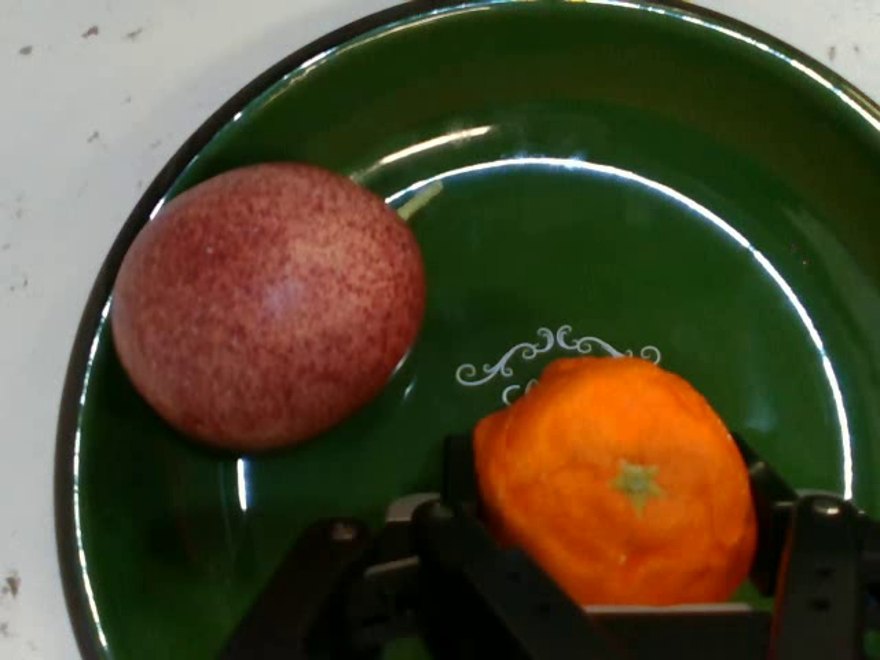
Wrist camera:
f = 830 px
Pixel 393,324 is 4.7 centimetres above the tabletop.
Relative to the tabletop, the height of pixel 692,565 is 7.1 centimetres.
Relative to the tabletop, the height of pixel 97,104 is 0.0 centimetres.
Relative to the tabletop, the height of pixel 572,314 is 0.0 centimetres.
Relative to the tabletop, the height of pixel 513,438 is 5.9 centimetres.
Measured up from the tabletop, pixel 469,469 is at 5.4 centimetres.
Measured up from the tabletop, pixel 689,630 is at 10.6 centimetres.
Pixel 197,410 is 4.8 centimetres above the tabletop.
